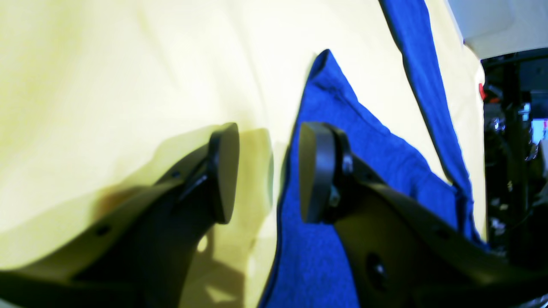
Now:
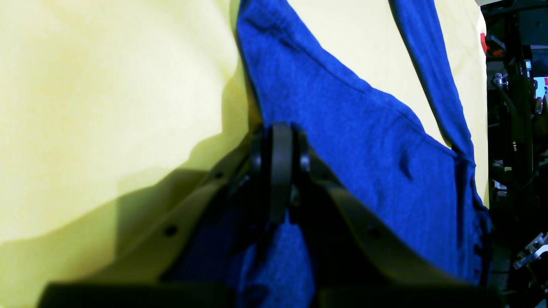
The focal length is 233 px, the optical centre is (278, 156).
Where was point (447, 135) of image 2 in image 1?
[449, 173]
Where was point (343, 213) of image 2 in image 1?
on the gripper
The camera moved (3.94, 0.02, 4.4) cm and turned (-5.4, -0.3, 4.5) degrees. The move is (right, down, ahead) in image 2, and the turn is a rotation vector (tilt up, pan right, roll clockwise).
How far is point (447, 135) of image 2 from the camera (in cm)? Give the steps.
Same point in image 1: (449, 173)
Lens distortion: small
With the camera's turn undone = (449, 173) rotated by (5.4, 0.3, -4.5) degrees = (451, 137)
Parallax in x = 451 - 447 = 4 px, too small to triangulate
Depth ≈ 30.4 cm
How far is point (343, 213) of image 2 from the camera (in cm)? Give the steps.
Same point in image 1: it moves with the camera, so can't triangulate
Depth ≈ 6.9 cm
